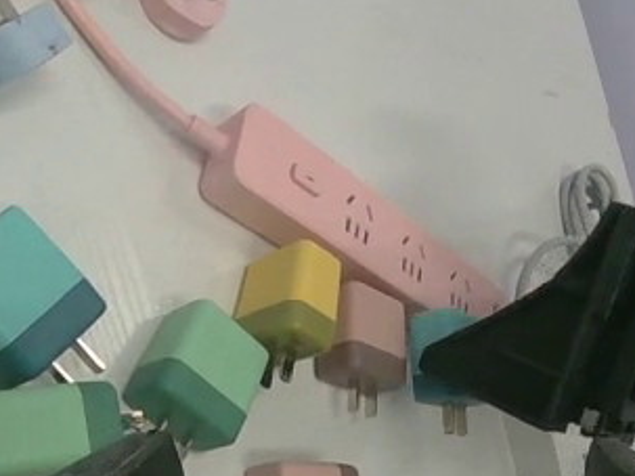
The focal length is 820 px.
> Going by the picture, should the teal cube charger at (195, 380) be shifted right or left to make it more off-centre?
Left
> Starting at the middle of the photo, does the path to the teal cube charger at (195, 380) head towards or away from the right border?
Away from
